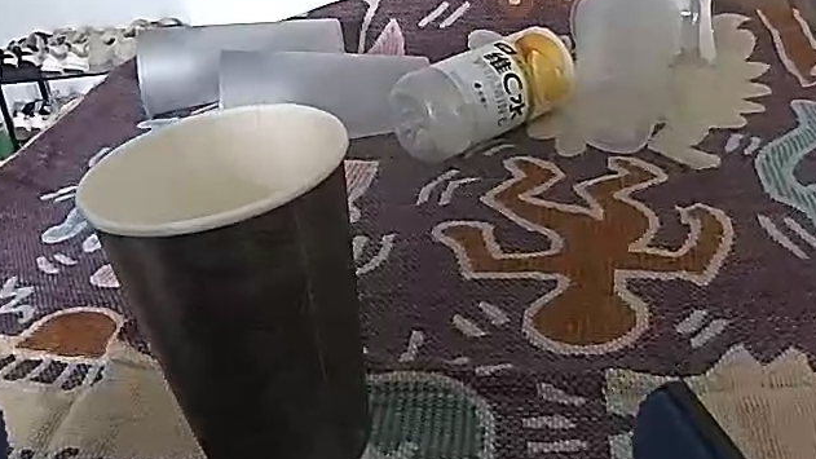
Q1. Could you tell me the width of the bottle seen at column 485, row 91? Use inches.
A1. 2.3 in

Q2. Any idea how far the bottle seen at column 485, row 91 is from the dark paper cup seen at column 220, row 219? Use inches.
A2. 13.2 in

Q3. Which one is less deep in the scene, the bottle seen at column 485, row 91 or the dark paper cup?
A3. The dark paper cup

